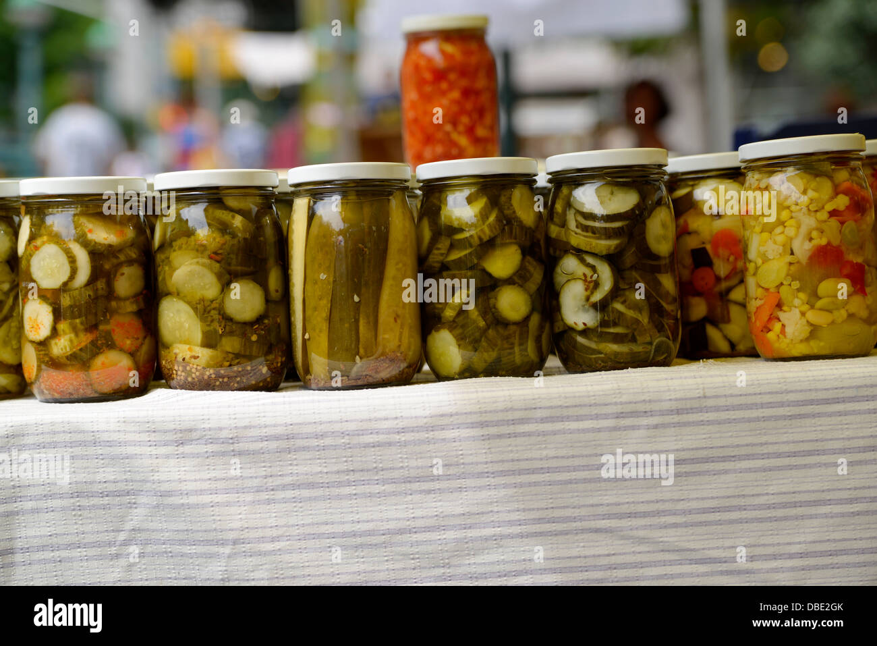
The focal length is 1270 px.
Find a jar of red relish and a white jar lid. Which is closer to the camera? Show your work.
Jar of red relish: pixel (448, 90), depth: about 113.8 cm
White jar lid: pixel (803, 146), depth: about 94.8 cm
Depths: 94.8 < 113.8
Closer: white jar lid
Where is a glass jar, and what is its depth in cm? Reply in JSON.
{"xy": [85, 288], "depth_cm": 93.9}
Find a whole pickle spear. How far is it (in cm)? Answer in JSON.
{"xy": [393, 289], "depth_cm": 94.3}
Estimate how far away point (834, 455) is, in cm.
91.3
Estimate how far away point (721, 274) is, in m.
1.022
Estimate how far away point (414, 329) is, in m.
0.962
